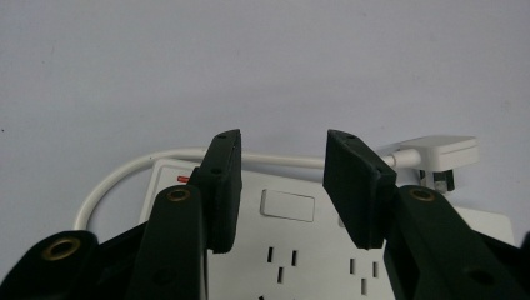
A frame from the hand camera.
length the rocker switch at (288,205) please
[cm] Answer in a sentence.
Answer: I'd guess 3.0 centimetres.
Quick one: is the rocker switch at (288,205) under 3 centimetres wide? Return a boolean.
Answer: True
What's the distance from my viewpoint to the rocker switch at (288,205), in cm? Tell me briefly.
Answer: Roughly 14.9 centimetres from the viewpoint.
